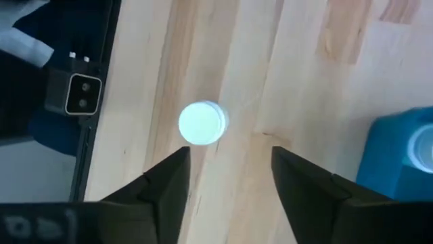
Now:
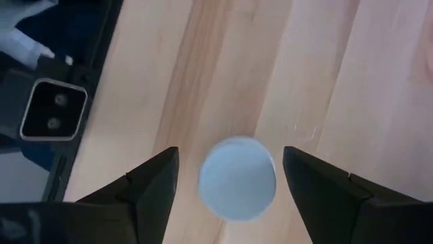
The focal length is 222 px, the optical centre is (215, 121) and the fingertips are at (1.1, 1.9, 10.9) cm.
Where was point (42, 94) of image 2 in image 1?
[75, 84]
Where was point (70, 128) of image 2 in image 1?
[92, 106]
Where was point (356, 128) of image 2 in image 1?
[285, 89]
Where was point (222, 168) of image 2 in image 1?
[193, 117]
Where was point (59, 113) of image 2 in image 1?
[85, 96]
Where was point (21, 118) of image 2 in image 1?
[65, 101]
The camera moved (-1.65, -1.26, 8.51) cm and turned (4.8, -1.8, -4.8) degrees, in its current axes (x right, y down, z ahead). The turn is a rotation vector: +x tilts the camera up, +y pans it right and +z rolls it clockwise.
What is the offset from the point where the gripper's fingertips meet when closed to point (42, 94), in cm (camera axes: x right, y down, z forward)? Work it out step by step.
Same point in image 1: (75, 84)
Lens distortion: small
With the camera's turn undone = (75, 84) rotated by (-4.8, 1.8, 4.8) degrees = (89, 92)
Disparity in x = 89 - 42 = 47 px
Pixels from centre = 89 - 215 = -126 px
Depth = (focal length · move right - pixels from centre · move ahead) / disparity = (222 · (-1.65) - (-126) · 8.51) / 47 = (-366.3 - (-1072.26)) / 47 = 705.96 / 47 = 15.0 cm
Right of the camera = (x - centre x) · depth / focal length = (42 - 215) · 15.0 / 222 = -11.7 cm
Down from the camera = (y - centre y) · depth / focal length = (94 - 121) · 15.0 / 222 = -1.8 cm
From the fingertips = (right, down, depth) - fingertips = (-11.7, -1.8, 15.0) - (1.1, 1.9, 10.9) = (-12.8, -3.7, 4.1) cm
Between the fingers? no
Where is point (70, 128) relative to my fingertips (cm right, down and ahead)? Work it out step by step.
Same point in image 1: (92, 106)
Lens distortion: small
With the camera's turn undone = (92, 106) rotated by (-4.8, 1.8, 4.8) degrees = (102, 115)
Disparity in x = 102 - 70 = 32 px
Pixels from centre = 102 - 215 = -113 px
Depth = (focal length · move right - pixels from centre · move ahead) / disparity = (222 · (-1.65) - (-113) · 8.51) / 32 = (-366.3 - (-961.63)) / 32 = 595.33 / 32 = 18.6 cm
Right of the camera ≈ -12.3 cm
Down from the camera ≈ 0.6 cm
From the fingertips = (right, down, depth) - fingertips = (-12.3, 0.6, 18.6) - (1.1, 1.9, 10.9) = (-13.4, -1.3, 7.7) cm
Between the fingers? no
